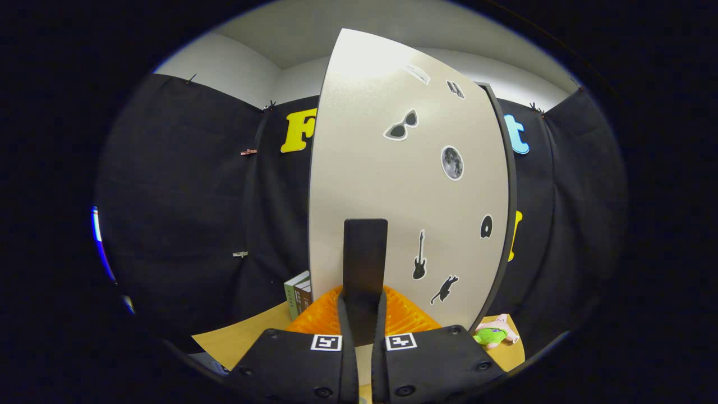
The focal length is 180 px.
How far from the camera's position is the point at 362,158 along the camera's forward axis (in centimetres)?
14.3

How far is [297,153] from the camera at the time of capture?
2.986ft

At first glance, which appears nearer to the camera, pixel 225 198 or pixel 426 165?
pixel 426 165

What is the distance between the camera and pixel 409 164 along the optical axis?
0.160 metres

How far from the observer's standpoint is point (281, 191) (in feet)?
3.059

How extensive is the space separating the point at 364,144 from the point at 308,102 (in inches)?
41.71

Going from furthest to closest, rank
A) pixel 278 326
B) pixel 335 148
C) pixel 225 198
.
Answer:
pixel 225 198 → pixel 278 326 → pixel 335 148

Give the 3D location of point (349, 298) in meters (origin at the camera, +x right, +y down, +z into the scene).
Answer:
(-0.010, 0.073, 0.117)

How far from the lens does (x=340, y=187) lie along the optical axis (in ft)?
0.450

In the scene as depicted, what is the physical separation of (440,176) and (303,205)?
2.721 ft

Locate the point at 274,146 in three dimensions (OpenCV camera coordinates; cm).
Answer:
(-52.5, -43.0, 94.2)

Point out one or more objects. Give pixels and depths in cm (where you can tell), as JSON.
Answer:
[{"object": "orange mat", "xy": [406, 317]}, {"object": "sticker-covered cabinet door", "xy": [392, 185], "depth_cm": 15.4}]

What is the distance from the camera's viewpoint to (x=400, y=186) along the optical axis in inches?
6.18

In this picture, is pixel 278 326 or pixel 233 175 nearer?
pixel 278 326

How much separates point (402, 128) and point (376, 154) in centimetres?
4.5

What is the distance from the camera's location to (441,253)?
184mm

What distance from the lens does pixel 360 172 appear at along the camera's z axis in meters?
0.143

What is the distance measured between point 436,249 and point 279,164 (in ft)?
3.264
